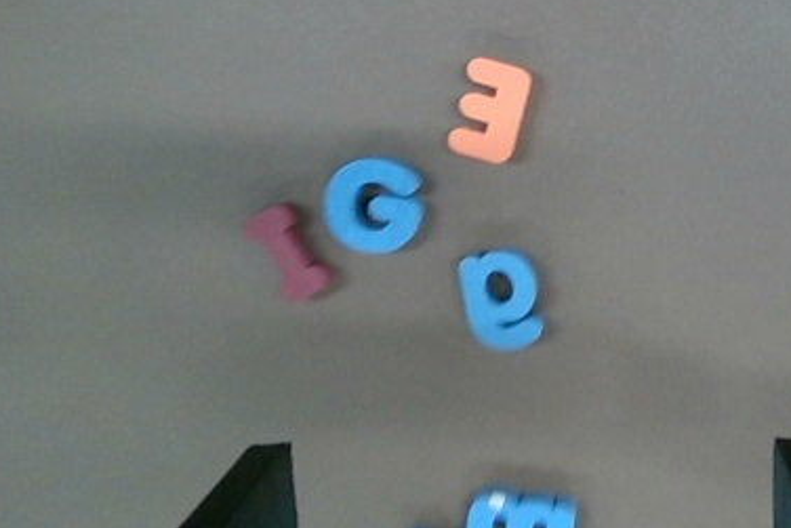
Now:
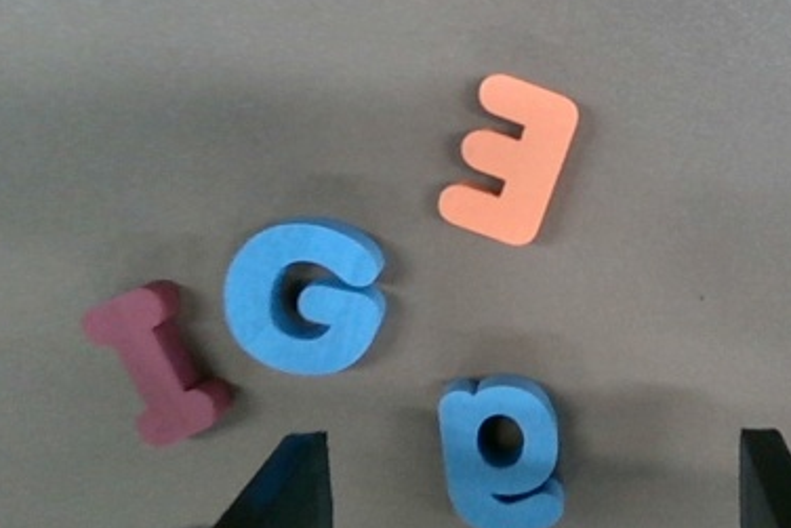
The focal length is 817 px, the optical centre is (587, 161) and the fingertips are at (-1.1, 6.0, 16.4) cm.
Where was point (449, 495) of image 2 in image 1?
[468, 324]
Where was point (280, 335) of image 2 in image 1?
[360, 229]
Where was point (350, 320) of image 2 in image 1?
[401, 217]
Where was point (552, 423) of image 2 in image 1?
[531, 276]
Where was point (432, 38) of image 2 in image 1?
[434, 31]
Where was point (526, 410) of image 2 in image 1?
[513, 268]
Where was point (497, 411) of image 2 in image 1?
[495, 268]
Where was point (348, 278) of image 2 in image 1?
[398, 191]
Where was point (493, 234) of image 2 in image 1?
[483, 158]
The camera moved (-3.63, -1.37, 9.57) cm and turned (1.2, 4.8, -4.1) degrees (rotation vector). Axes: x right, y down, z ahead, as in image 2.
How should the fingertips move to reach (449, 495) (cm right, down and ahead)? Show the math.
Same point in image 1: (468, 324)
Lens distortion: small
Without the rotation = (468, 324) rotated by (-1.2, -4.8, 4.1) degrees = (384, 333)
Parallax in y = 333 − 495 = -162 px
Pixels from centre = 333 − 161 = 172 px
Depth = (focal length × move down − pixels from centre × move ahead) / parallax = (817 × (-1.37) − 172 × 9.57) / (-162) = (-1119.29 − 1646.04) / (-162) = -2765.33 / (-162) = 17.1 cm
Right of the camera = (x − centre x) × depth / focal length = (449 − 587) × 17.1 / 817 = -2.9 cm
Down from the camera = (y − centre y) × depth / focal length = (495 − 161) × 17.1 / 817 = 7.0 cm
From the fingertips = (right, down, depth) − fingertips = (-2.9, 7.0, 17.1) − (-1.1, 6.0, 16.4) = (-1.8, 1.0, 0.7) cm
Would closing now pinch that exact spot? maybe
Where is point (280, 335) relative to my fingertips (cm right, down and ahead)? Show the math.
Same point in image 1: (360, 229)
Lens distortion: small
Without the rotation = (360, 229) rotated by (-1.2, -4.8, 4.1) degrees = (279, 229)
Parallax in y = 229 − 335 = -106 px
Pixels from centre = 229 − 161 = 68 px
Depth = (focal length × move down − pixels from centre × move ahead) / parallax = (817 × (-1.37) − 68 × 9.57) / (-106) = (-1119.29 − 650.76) / (-106) = -1770.05 / (-106) = 16.7 cm
Right of the camera = (x − centre x) × depth / focal length = (280 − 587) × 16.7 / 817 = -6.3 cm
Down from the camera = (y − centre y) × depth / focal length = (335 − 161) × 16.7 / 817 = 3.6 cm
From the fingertips = (right, down, depth) − fingertips = (-6.3, 3.6, 16.7) − (-1.1, 6.0, 16.4) = (-5.2, -2.4, 0.3) cm
Would closing now pinch that exact spot? no
